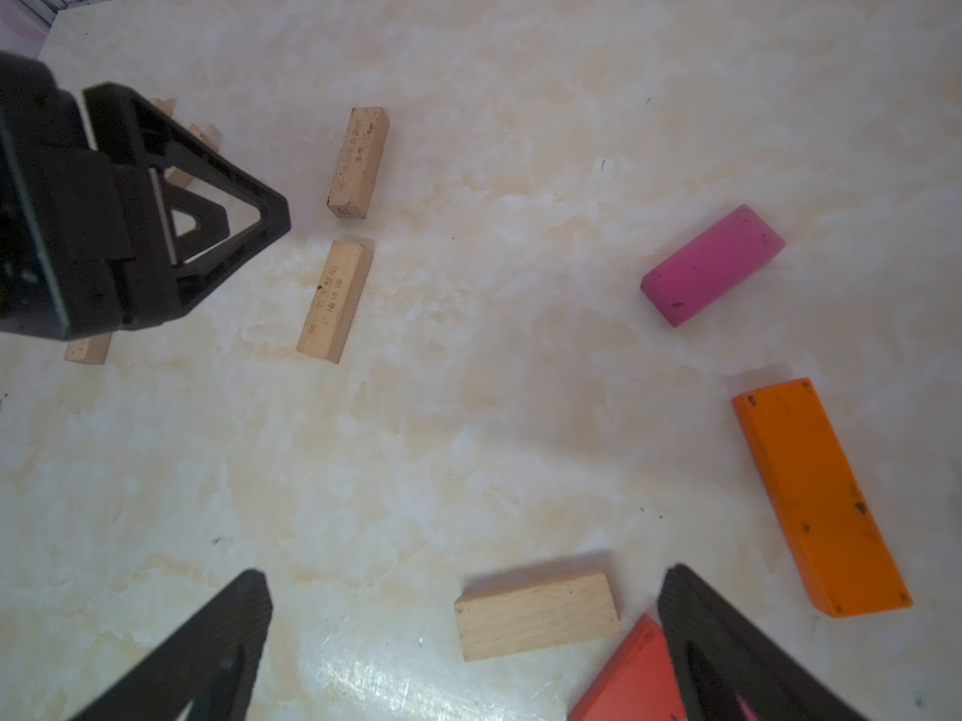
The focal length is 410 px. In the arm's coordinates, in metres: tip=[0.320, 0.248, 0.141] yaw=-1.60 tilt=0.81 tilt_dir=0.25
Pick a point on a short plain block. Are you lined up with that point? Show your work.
Short plain block: at (536, 613)
Spot straight below the gripper: (527, 542)
Error right in the image ≈ 0.004 m
Error up in the image ≈ -0.029 m
Image right, in the arm's axes = (cos(yaw), sin(yaw)) = (cos(-1.60), sin(-1.60)) = (-0.029, -1.000)
Image up, in the arm's axes = (-sin(yaw), cos(yaw)) = (1.000, -0.029)
Move = error right * image right + error up * image up = 0.004 * (-0.029, -1.000) + (-0.029) * (1.000, -0.029) = (-0.029, -0.003) m
Target = tip + move = (0.320, 0.248) + (-0.029, -0.003) = (0.291, 0.245) m
Distance to move = sqrt((-0.029)^2 + (-0.003)^2) = 0.029 m
Lined up (within 0.02 m)? 0.029 >= 0.02, so no
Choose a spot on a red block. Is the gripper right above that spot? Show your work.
Red block: at (629, 680)
Spot straight below the gripper: (527, 542)
Error right in the image ≈ 0.043 m
Error up in the image ≈ -0.051 m
Image right, in the arm's axes = (cos(yaw), sin(yaw)) = (cos(-1.60), sin(-1.60)) = (-0.029, -1.000)
Image up, in the arm's axes = (-sin(yaw), cos(yaw)) = (1.000, -0.029)
Move = error right * image right + error up * image up = 0.043 * (-0.029, -1.000) + (-0.051) * (1.000, -0.029) = (-0.052, -0.042) m
Target = tip + move = (0.320, 0.248) + (-0.052, -0.042) = (0.268, 0.206) m
Distance to move = sqrt((-0.052)^2 + (-0.042)^2) = 0.067 m
Lined up (within 0.02 m)? 0.067 >= 0.02, so no
